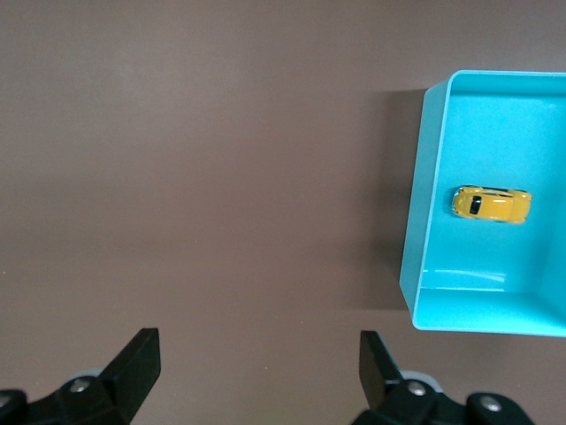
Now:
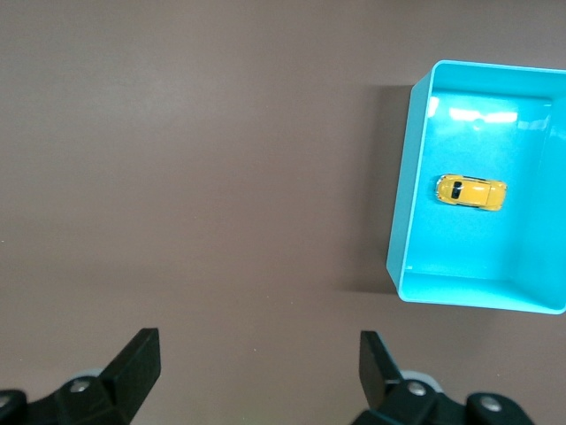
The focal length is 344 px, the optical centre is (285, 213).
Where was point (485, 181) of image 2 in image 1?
[507, 192]
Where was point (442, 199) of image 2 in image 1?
[459, 214]
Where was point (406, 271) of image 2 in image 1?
[422, 290]
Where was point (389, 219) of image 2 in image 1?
[402, 234]
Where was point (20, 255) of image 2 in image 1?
[25, 284]
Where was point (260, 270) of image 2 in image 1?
[268, 291]
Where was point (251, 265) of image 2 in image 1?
[258, 286]
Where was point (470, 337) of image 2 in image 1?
[489, 350]
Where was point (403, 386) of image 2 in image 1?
on the gripper
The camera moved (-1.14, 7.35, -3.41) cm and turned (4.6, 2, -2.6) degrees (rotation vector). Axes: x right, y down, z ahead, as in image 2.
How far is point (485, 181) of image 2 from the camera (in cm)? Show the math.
Same point in image 1: (507, 192)
Lens distortion: small
Without the rotation = (507, 192) rotated by (-4.6, -2, 2.6) degrees = (490, 229)
Parallax in y = 229 - 181 = 48 px
Pixels from centre = 229 - 213 = 16 px
Depth = (focal length * move down - pixels from centre * move ahead) / parallax = (344 * 7.35 - 16 * (-3.41)) / 48 = (2528.4 - (-54.56)) / 48 = 2582.96 / 48 = 53.8 cm
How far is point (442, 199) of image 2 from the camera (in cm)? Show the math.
Same point in image 1: (459, 214)
Lens distortion: small
Without the rotation = (459, 214) rotated by (-4.6, -2, 2.6) degrees = (444, 249)
Parallax in y = 249 - 199 = 50 px
Pixels from centre = 249 - 213 = 36 px
Depth = (focal length * move down - pixels from centre * move ahead) / parallax = (344 * 7.35 - 36 * (-3.41)) / 50 = (2528.4 - (-122.76)) / 50 = 2651.16 / 50 = 53.0 cm
